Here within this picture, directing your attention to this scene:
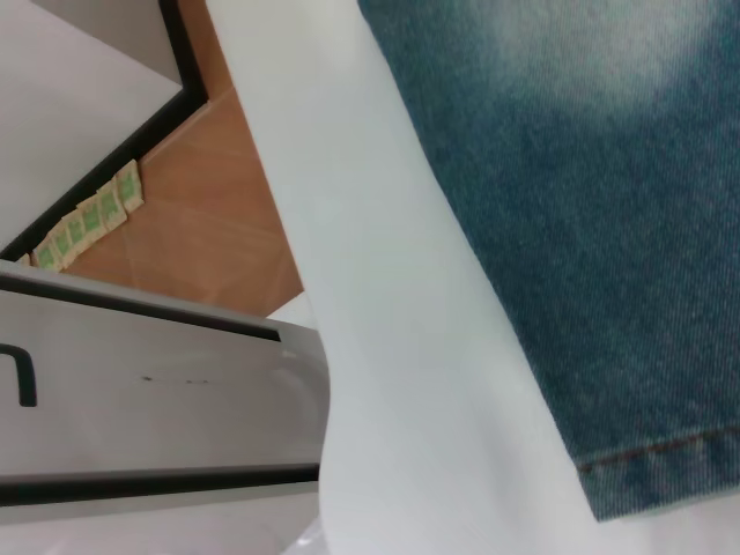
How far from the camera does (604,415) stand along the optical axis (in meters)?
0.21

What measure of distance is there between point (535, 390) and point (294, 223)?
0.13 metres

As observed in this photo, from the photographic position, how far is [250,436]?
2.012ft

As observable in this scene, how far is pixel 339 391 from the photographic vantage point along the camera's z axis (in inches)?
10.67

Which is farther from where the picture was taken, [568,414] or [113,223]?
[113,223]

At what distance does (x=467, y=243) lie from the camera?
0.25 m

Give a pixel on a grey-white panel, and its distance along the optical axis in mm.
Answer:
(139,405), 525 mm

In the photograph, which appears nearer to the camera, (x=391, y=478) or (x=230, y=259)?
(x=391, y=478)

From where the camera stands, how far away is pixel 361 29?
0.984 feet

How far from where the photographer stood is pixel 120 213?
161.6cm

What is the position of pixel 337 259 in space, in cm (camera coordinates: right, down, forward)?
(-1.7, -0.8, 28.4)

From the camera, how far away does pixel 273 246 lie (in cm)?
135.1

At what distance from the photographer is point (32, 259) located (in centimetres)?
177.5

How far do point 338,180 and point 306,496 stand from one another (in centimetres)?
43.6

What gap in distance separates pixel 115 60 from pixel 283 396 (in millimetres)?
984

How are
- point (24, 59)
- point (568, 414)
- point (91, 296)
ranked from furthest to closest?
point (24, 59) → point (91, 296) → point (568, 414)

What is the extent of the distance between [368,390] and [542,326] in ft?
0.23

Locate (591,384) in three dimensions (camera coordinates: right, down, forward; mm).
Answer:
(67, 33, 220)
